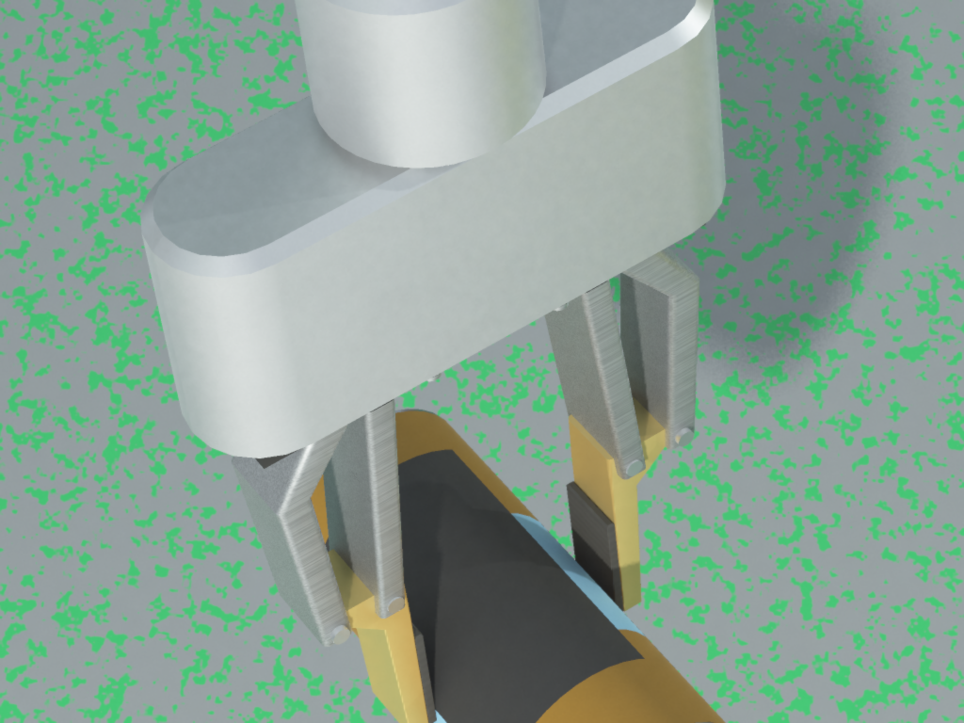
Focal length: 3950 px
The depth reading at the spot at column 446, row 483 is 976 mm.
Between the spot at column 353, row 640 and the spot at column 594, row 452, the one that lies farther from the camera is the spot at column 353, row 640.
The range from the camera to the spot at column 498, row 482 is 987 mm.
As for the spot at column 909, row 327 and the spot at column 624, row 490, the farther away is the spot at column 909, row 327.
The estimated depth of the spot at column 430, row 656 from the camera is 954 mm.
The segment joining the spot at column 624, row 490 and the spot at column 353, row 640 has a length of 192 mm.
